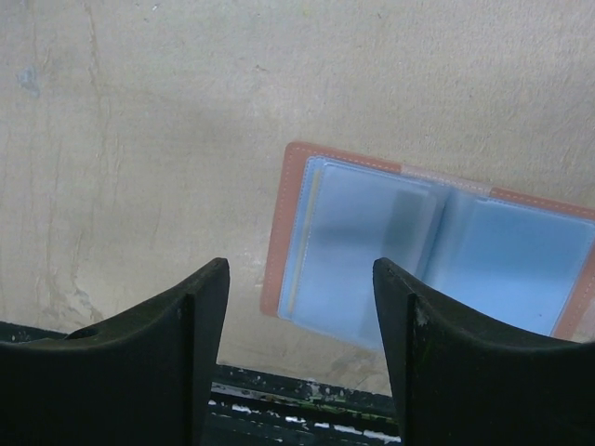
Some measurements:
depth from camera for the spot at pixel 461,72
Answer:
6.4 inches.
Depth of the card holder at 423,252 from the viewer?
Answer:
7.2 inches.
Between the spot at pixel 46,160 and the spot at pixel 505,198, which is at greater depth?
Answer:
The spot at pixel 46,160.
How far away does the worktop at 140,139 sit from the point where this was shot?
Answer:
8.3 inches.
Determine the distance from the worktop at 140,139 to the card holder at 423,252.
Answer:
6.7 inches.
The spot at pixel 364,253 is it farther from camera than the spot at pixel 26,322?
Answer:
No.
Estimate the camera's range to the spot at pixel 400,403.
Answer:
4.5 inches.
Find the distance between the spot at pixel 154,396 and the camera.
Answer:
3.1 inches.
